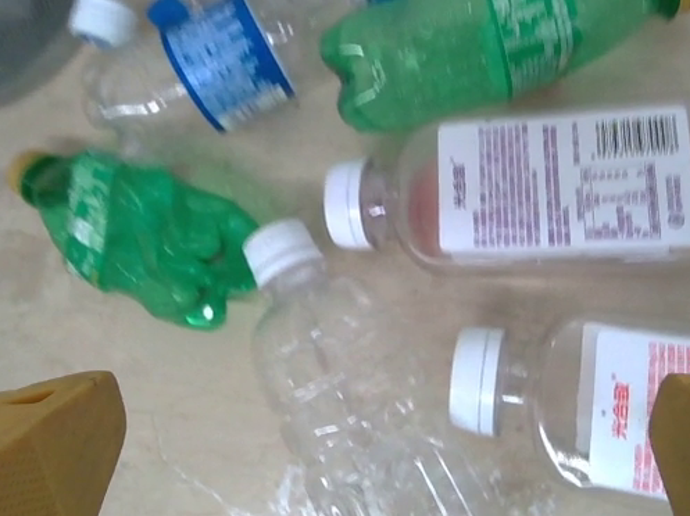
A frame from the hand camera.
On a centred gripper, which side is a bumper pad against the white-capped bottle located at x=628, y=187 least needed, right or left?
Answer:
left
If the image were spun a whole turn in its own plane, would the white cap located at x=474, y=402 lie to the right or left of the white-capped bottle located at x=628, y=187?
Answer:
left
Relative to the white cap located at x=474, y=402, is steering to the right a move away from or toward it?
Answer:
toward
